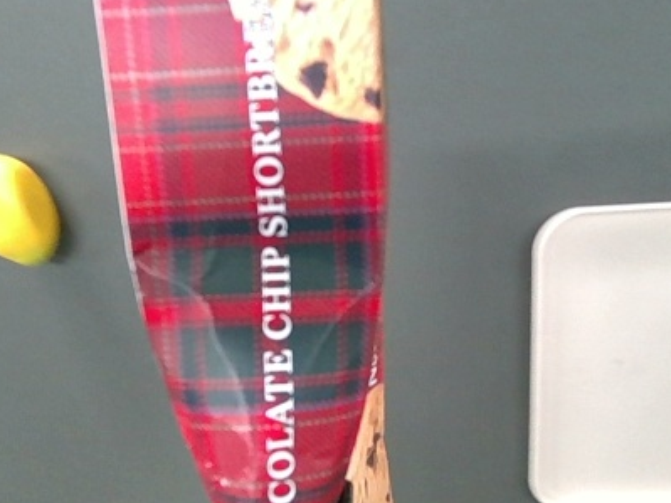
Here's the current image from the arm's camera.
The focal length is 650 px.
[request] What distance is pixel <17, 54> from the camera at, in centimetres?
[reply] approx. 49.0 cm
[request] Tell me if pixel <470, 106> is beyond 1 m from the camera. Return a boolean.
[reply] false
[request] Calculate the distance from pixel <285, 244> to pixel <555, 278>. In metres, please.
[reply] approx. 0.437 m
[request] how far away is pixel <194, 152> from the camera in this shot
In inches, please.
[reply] approx. 3.5 in
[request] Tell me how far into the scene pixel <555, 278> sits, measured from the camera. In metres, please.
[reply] approx. 0.490 m
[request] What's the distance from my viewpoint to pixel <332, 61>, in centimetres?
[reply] approx. 8.9 cm
